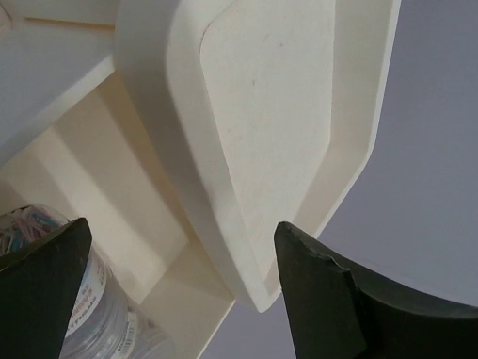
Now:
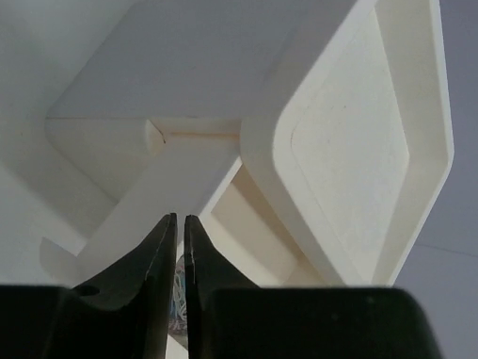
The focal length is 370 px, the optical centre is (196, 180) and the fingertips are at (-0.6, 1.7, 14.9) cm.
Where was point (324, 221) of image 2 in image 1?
[228, 188]
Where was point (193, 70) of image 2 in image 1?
out of view
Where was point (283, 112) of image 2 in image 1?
out of view
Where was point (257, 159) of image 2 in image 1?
[140, 60]
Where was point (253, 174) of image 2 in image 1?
[132, 89]
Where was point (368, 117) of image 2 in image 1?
[301, 75]
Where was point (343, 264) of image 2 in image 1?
[242, 251]
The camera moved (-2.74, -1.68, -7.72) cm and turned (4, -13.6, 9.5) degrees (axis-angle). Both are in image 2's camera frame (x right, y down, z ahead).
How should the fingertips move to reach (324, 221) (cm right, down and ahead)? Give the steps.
Same point in image 1: (228, 188)
Lens distortion: small
With the camera's turn undone = (228, 188) rotated by (-4, 13.6, -9.5) degrees = (323, 202)
Parallax in y = 202 - 221 = -19 px
Pixels from centre = 202 - 180 = 22 px
Depth = (focal length · move down - pixels from centre · move ahead) / parallax = (370 · (-1.68) - 22 · (-7.72)) / (-19) = (-621.6 - (-169.84)) / (-19) = -451.76 / (-19) = 23.8 cm
Right of the camera = (x - centre x) · depth / focal length = (324 - 196) · 23.8 / 370 = 8.2 cm
Down from the camera = (y - centre y) · depth / focal length = (221 - 180) · 23.8 / 370 = 2.6 cm
From the fingertips = (right, down, depth) - fingertips = (8.2, 2.6, 23.8) - (-0.6, 1.7, 14.9) = (8.8, 0.9, 8.9) cm
Between the fingers? no
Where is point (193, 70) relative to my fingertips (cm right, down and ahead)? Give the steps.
Same point in image 1: out of view, so can't triangulate
Depth ≈ 25.3 cm
Right of the camera = (x - centre x) · depth / focal length = (193 - 196) · 25.3 / 370 = -0.2 cm
Down from the camera = (y - centre y) · depth / focal length = (70 - 180) · 25.3 / 370 = -7.5 cm
From the fingertips = (right, down, depth) - fingertips = (-0.2, -7.5, 25.3) - (-0.6, 1.7, 14.9) = (0.4, -9.2, 10.4) cm
Between the fingers? no
